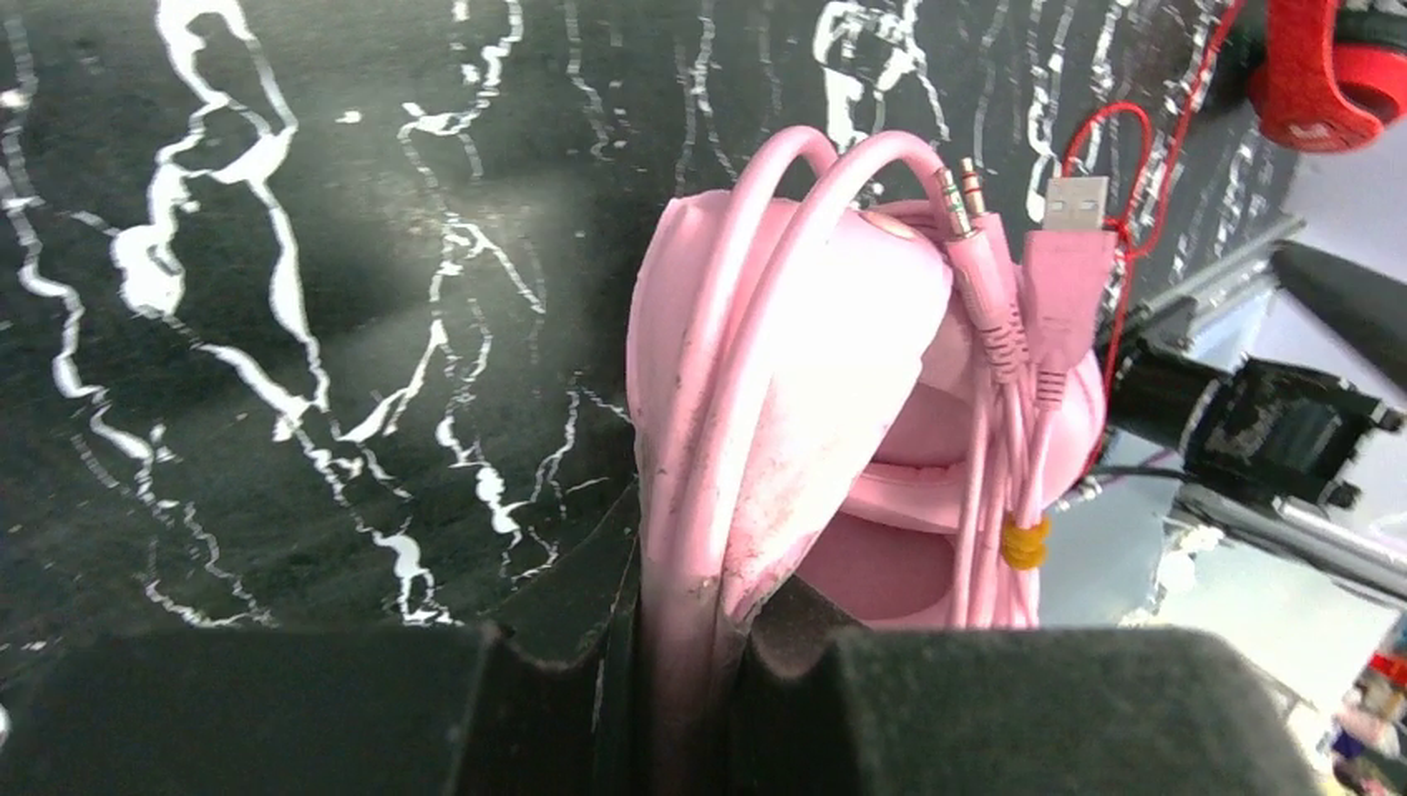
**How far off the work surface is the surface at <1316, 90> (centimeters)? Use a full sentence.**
Measured up from the work surface, the surface at <1316, 90> is at 4.9 centimetres.

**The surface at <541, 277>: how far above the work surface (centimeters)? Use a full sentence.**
Relative to the work surface, the height of the surface at <541, 277> is 0.0 centimetres.

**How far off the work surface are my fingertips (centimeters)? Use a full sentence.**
To bring its tips level with the work surface, the hand must descend 9.7 centimetres.

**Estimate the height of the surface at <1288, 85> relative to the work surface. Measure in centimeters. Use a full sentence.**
Relative to the work surface, the height of the surface at <1288, 85> is 3.6 centimetres.

